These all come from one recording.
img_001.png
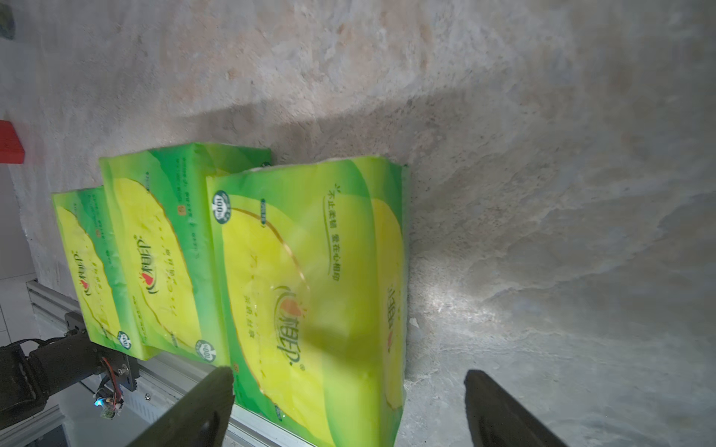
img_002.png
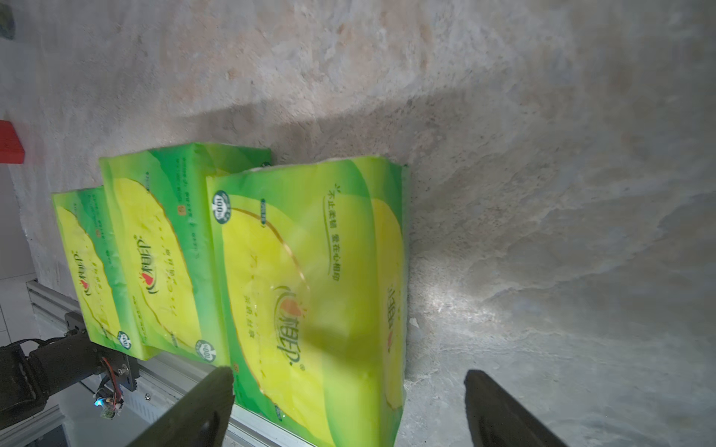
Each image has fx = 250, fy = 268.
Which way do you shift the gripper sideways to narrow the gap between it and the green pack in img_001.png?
left
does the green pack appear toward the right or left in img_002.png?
left
